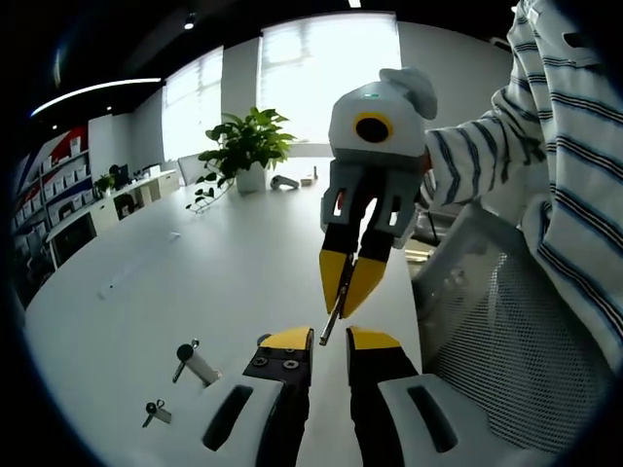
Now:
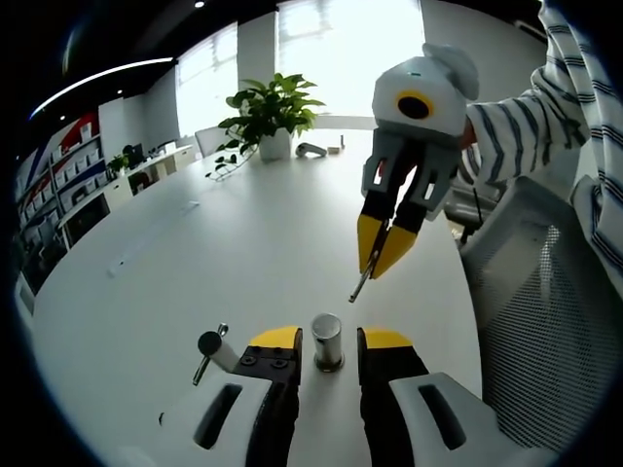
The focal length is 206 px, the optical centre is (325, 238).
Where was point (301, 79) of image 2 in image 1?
[274, 113]
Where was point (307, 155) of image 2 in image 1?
[281, 187]
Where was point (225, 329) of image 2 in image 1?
[196, 343]
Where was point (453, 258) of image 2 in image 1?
[405, 283]
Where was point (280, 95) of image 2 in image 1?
[256, 129]
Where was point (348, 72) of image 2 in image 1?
[326, 99]
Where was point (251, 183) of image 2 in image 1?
[229, 215]
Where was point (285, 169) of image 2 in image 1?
[261, 201]
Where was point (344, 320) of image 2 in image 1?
hidden
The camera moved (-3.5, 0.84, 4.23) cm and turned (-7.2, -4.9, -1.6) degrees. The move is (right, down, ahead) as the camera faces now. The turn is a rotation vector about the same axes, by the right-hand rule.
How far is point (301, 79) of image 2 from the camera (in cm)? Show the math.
Match in image 1: (274, 113)
Lens distortion: too large to triangulate
Estimated depth ≈ 58.2 cm
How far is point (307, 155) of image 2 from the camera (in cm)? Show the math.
Match in image 1: (281, 187)
Lens distortion: small
Corrected for the turn = (281, 187) rotated by (7.2, 4.9, 1.6) degrees = (300, 158)
Shift in x = 300 − 307 = -7 px, too small to triangulate
Estimated depth ≈ 79.8 cm
